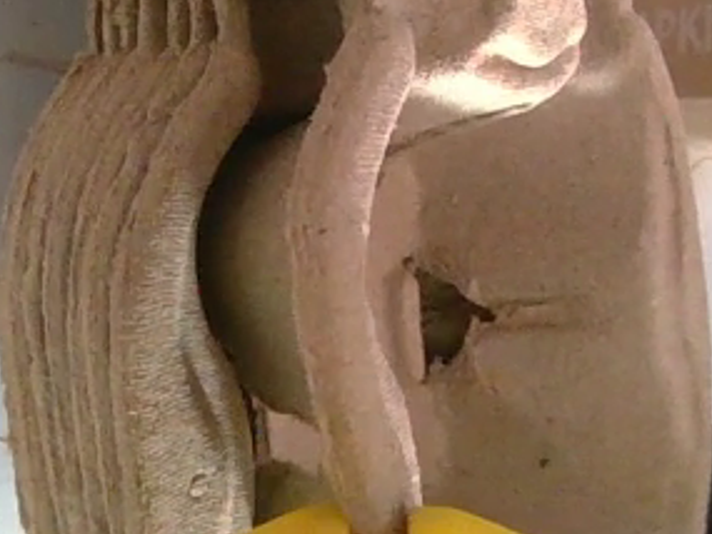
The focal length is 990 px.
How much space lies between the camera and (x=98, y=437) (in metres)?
0.111

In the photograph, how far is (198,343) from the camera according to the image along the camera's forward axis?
10.4 centimetres

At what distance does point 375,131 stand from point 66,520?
0.214ft

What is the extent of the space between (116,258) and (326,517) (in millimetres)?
36

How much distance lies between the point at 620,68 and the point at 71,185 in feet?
0.247

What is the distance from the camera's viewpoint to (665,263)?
13.6cm

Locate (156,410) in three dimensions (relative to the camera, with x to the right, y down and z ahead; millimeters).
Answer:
(-21, 15, 103)

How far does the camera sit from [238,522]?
10.8 centimetres

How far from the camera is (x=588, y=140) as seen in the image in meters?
0.137

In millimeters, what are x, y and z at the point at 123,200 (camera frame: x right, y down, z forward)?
(-25, -7, 107)

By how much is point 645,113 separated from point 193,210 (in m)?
0.068

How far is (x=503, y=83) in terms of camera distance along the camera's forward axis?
11.4 cm

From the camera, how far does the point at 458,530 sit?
0.282 feet

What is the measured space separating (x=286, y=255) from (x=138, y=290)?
16 millimetres

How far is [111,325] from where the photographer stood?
0.105m

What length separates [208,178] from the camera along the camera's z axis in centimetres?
10.5

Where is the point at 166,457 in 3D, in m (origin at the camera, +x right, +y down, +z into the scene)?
(-0.020, 0.020, 0.105)
